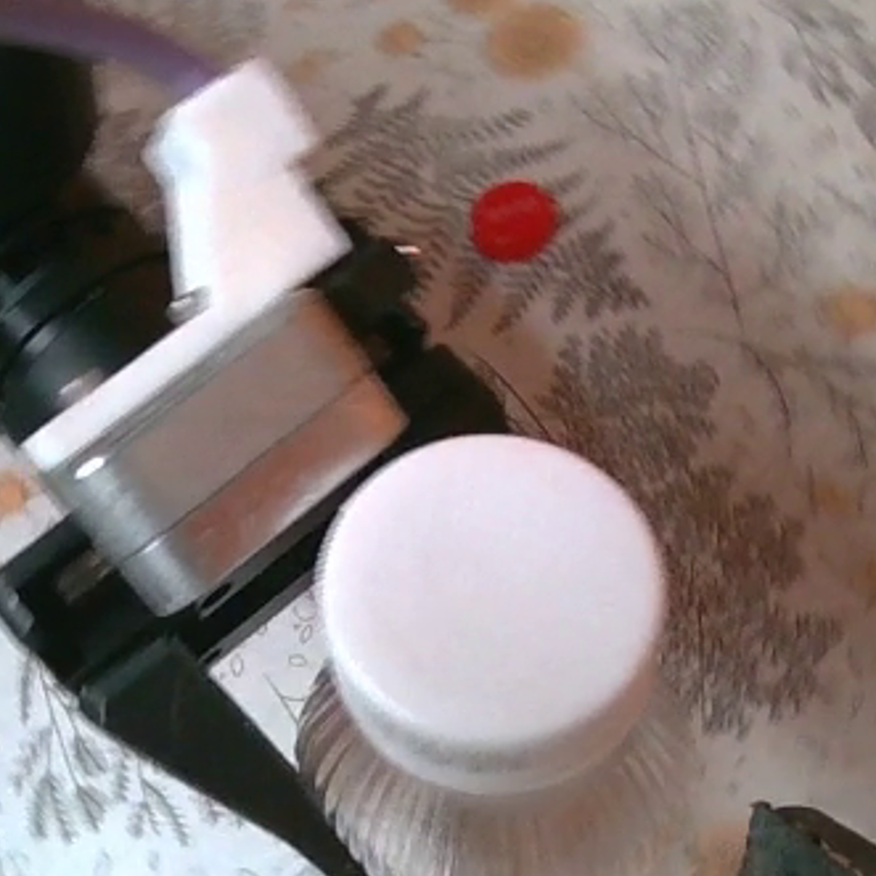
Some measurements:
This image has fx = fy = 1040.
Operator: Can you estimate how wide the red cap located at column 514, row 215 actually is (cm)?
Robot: 3.2
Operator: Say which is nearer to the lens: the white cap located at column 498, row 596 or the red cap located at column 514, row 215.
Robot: white cap
